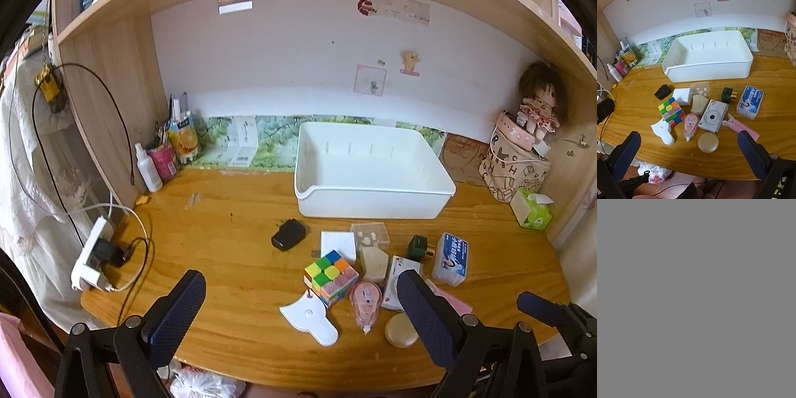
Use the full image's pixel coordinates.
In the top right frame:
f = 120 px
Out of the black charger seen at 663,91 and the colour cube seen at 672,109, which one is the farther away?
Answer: Farther: the black charger
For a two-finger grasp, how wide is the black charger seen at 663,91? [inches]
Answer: Looks like 2.4 inches.
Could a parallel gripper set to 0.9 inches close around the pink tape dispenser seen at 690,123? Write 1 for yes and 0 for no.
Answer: 0
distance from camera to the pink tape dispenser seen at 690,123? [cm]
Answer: Estimated at 31.3 centimeters.
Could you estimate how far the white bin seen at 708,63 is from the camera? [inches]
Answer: 13.3 inches from the camera.
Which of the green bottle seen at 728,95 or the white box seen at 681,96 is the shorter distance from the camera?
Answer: Looks like the green bottle.
